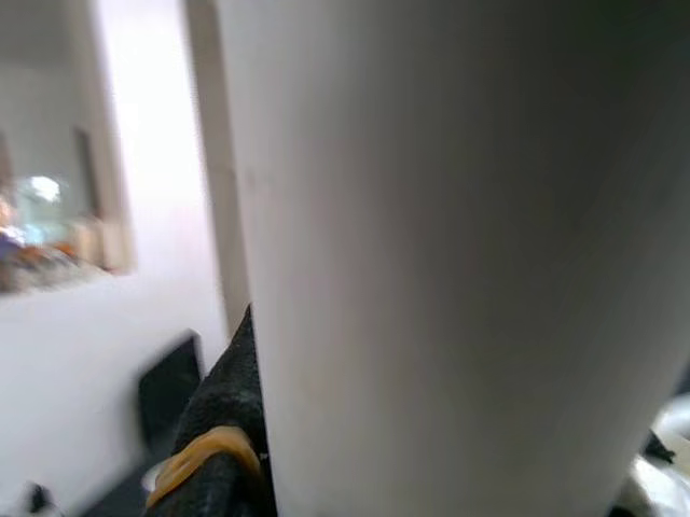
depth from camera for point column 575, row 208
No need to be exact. 5 centimetres
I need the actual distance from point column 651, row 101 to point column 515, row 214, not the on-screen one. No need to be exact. 2 centimetres
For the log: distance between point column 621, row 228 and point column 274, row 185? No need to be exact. 4 centimetres
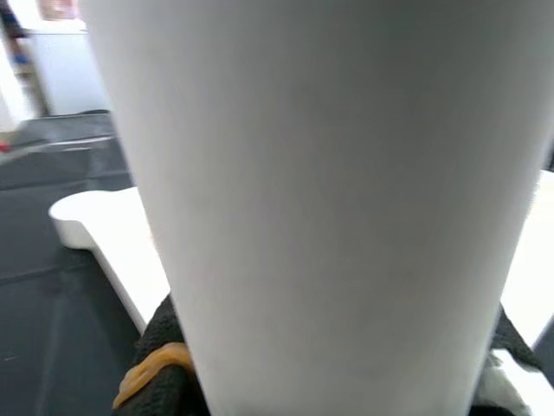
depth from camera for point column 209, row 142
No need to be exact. 5 centimetres
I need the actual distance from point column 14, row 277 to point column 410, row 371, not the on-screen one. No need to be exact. 32 centimetres
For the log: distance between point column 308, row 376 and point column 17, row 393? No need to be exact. 22 centimetres
